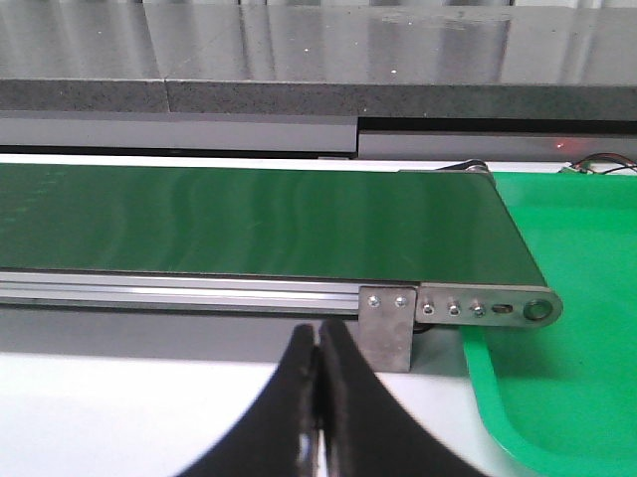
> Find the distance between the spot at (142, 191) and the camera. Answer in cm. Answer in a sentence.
Seen from the camera, the spot at (142, 191) lies at a depth of 38.6 cm.
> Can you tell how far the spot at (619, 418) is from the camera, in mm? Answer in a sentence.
The spot at (619, 418) appears at a camera distance of 286 mm.
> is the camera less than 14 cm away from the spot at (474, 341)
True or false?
false
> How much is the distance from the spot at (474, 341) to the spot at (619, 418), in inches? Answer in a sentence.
The distance from the spot at (474, 341) to the spot at (619, 418) is 3.6 in.
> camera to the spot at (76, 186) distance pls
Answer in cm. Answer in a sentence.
The spot at (76, 186) has a depth from the camera of 39.3 cm.
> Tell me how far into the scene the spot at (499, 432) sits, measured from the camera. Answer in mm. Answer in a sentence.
In camera coordinates, the spot at (499, 432) has a depth of 247 mm.
